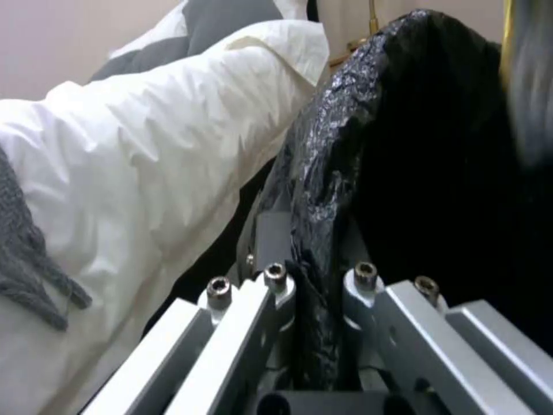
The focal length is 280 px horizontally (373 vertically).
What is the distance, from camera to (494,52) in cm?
15.9

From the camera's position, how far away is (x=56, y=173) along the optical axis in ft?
1.093

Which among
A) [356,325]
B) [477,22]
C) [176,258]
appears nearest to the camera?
[356,325]

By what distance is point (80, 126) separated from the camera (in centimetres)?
36.5

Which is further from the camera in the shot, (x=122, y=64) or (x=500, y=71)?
(x=122, y=64)

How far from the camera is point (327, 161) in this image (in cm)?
10.5

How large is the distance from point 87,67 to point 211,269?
5.667 ft

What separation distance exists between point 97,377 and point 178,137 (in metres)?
0.288

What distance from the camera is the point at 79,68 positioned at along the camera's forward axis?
173.1 centimetres

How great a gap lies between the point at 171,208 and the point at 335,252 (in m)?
0.405

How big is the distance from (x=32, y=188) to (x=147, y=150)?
14.7cm

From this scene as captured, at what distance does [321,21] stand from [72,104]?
128.9 centimetres

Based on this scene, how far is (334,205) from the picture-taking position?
10.1cm

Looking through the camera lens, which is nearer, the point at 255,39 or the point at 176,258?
the point at 176,258

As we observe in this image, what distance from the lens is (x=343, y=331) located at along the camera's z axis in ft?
0.310

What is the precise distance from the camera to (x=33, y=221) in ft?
1.010

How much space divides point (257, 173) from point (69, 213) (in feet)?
1.487

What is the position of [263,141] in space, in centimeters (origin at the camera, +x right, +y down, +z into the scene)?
(-3.1, -12.6, 72.5)

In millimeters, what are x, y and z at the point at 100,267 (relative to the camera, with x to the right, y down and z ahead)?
(-229, 60, 363)

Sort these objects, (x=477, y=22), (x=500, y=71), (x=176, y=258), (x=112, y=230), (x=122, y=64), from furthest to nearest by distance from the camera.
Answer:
(x=122, y=64), (x=477, y=22), (x=176, y=258), (x=112, y=230), (x=500, y=71)

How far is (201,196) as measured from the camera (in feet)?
1.656

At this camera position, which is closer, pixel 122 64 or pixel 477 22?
pixel 477 22

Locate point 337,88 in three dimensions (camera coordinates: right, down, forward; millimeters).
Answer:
(27, -38, 122)
